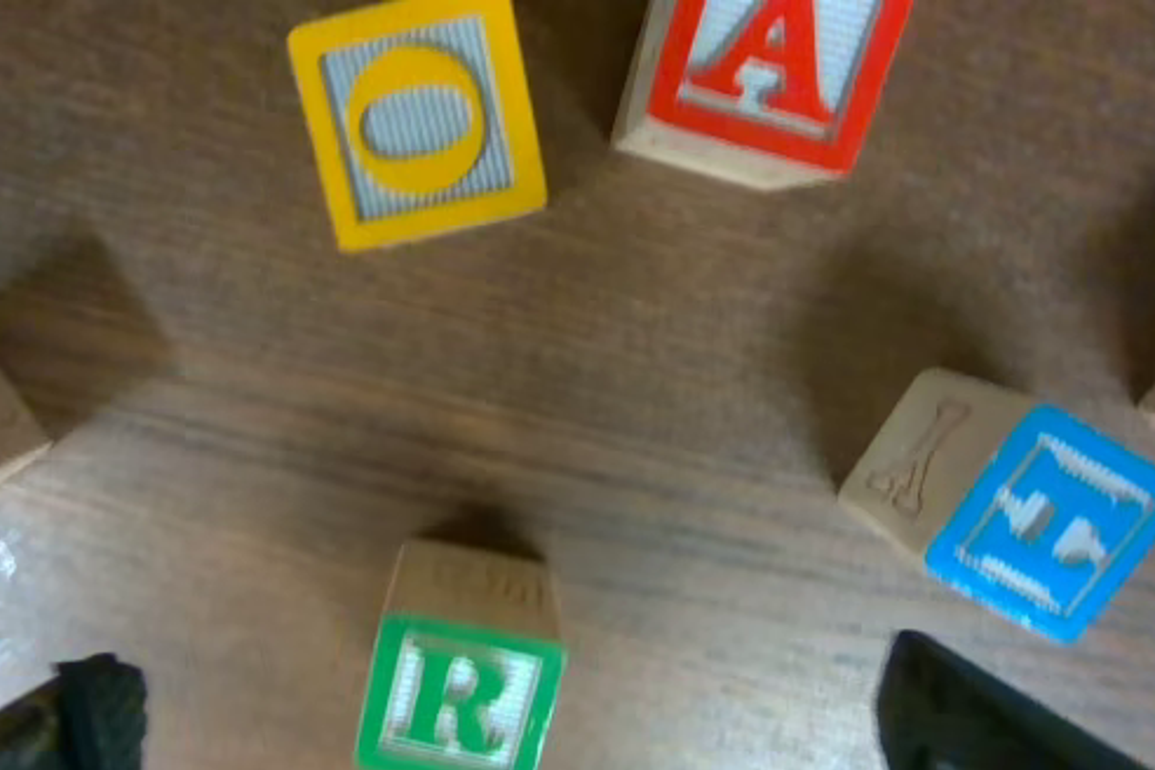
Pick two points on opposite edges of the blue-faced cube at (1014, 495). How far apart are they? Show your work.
Actual size: about 3.1 cm
Edge pixels: (959, 593), (1062, 411)
Apparent size = sqrt((1062 - 959)^2 + (593 - 411)^2) = 209 px
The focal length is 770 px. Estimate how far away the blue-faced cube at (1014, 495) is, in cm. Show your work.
Depth = focal length * actual size / apparent size = 770 * 3.1 / 209 = 11.4 cm
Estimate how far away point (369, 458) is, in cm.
14.6
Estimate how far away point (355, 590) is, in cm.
15.2
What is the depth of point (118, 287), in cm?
13.9
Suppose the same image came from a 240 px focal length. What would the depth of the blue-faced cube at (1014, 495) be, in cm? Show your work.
Depth = focal length * actual size / apparent size = 240 * 3.1 / 209 = 3.6 cm
